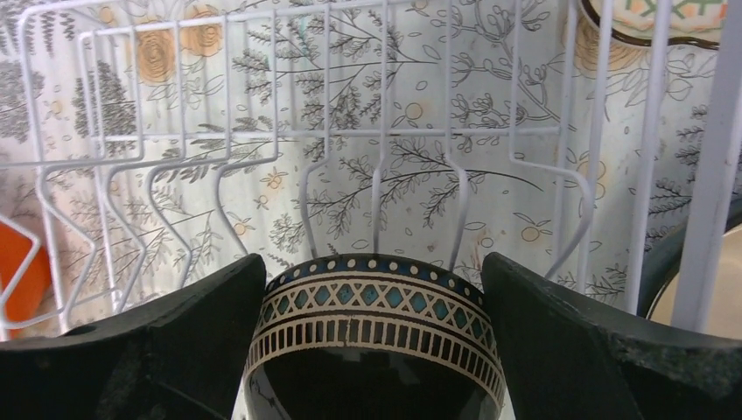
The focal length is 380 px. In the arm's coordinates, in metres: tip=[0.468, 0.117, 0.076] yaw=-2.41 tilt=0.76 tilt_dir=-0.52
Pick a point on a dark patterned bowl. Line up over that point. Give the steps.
Dark patterned bowl: at (372, 349)
Where the gripper would land: (372, 260)
Gap right in the image ~ 0.013 m
Gap up in the image ~ -0.013 m
Image right, in the arm's axes = (cos(yaw), sin(yaw)) = (cos(-2.41), sin(-2.41)) = (-0.744, -0.668)
Image up, in the arm's axes = (-sin(yaw), cos(yaw)) = (0.668, -0.744)
Move = gap right * image right + gap up * image up = 0.013 * (-0.744, -0.668) + (-0.013) * (0.668, -0.744) = (-0.018, 0.001) m
Goal = tip + move = (0.468, 0.117) + (-0.018, 0.001) = (0.450, 0.118) m
Length of the move = sqrt((-0.018)**2 + 0.001**2) = 0.018 m
Lined up to begin with (within 0.02 m)? 0.018 < 0.02, so yes
